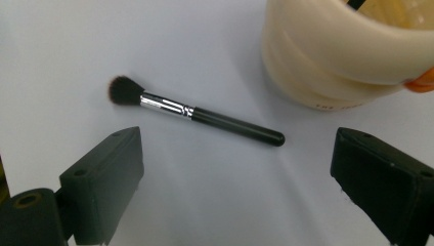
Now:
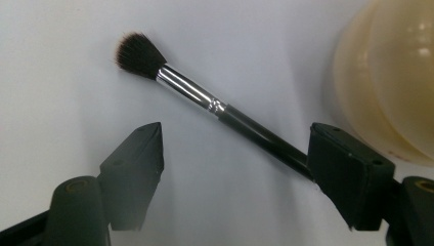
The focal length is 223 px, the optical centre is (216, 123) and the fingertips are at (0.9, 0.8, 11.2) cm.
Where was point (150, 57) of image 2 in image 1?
[132, 89]
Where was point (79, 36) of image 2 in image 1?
[79, 89]
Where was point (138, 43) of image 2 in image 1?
[121, 82]
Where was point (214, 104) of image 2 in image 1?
[185, 109]
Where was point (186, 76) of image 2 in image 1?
[162, 95]
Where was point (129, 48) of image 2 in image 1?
[115, 87]
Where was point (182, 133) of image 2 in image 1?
[169, 138]
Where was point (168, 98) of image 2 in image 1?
[153, 116]
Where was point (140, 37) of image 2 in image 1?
[122, 78]
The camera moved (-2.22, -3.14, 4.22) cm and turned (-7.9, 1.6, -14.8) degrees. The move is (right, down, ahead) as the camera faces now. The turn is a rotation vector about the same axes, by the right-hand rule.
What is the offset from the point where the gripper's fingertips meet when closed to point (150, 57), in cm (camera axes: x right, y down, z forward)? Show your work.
Same point in image 1: (132, 89)
Lens distortion: small
With the camera's turn undone = (132, 89) rotated by (7.9, -1.6, 14.8) degrees = (138, 34)
Parallax in y = 34 − 57 = -23 px
Pixels from centre = 34 − 123 = -89 px
Depth = (focal length × move down − pixels from centre × move ahead) ÷ parallax = (223 × (-3.14) − (-89) × 4.22) ÷ (-23) = (-700.22 − (-375.58)) ÷ (-23) = -324.64 ÷ (-23) = 14.1 cm
Right of the camera = (x − centre x) × depth ÷ focal length = (150 − 216) × 14.1 ÷ 223 = -4.2 cm
Down from the camera = (y − centre y) × depth ÷ focal length = (57 − 123) × 14.1 ÷ 223 = -4.2 cm
From the fingertips = (right, down, depth) − fingertips = (-4.2, -4.2, 14.1) − (0.9, 0.8, 11.2) = (-5.1, -5.0, 2.9) cm
Between the fingers? no
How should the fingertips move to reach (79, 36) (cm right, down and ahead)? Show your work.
Same point in image 1: (79, 89)
Lens distortion: small
With the camera's turn undone = (79, 89) rotated by (7.9, -1.6, 14.8) degrees = (82, 19)
Parallax in y = 19 − 36 = -17 px
Pixels from centre = 19 − 123 = -104 px
Depth = (focal length × move down − pixels from centre × move ahead) ÷ parallax = (223 × (-3.14) − (-104) × 4.22) ÷ (-17) = (-700.22 − (-438.88)) ÷ (-17) = -261.34 ÷ (-17) = 15.4 cm
Right of the camera ≈ -9.6 cm
Down from the camera ≈ -6.1 cm
From the fingertips = (right, down, depth) − fingertips = (-9.6, -6.1, 15.4) − (0.9, 0.8, 11.2) = (-10.5, -6.9, 4.2) cm
Between the fingers? no
